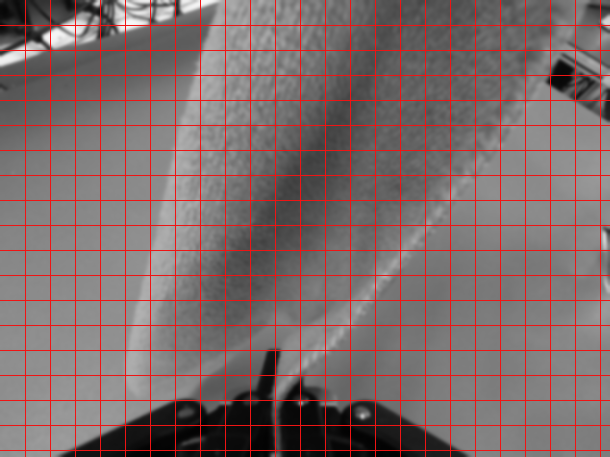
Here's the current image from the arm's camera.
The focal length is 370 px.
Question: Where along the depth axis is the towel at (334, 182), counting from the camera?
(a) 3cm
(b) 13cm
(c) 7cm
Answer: b

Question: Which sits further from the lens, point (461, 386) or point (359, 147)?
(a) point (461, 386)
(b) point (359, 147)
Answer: a

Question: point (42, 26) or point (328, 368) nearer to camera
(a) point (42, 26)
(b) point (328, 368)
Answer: b

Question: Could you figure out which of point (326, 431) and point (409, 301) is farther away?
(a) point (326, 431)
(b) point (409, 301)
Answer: b

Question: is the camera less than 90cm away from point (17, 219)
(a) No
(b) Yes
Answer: b

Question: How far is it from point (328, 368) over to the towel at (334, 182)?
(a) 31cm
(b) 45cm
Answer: a

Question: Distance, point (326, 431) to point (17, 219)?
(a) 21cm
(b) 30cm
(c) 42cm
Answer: c

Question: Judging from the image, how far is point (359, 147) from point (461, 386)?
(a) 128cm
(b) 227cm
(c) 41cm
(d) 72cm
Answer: c

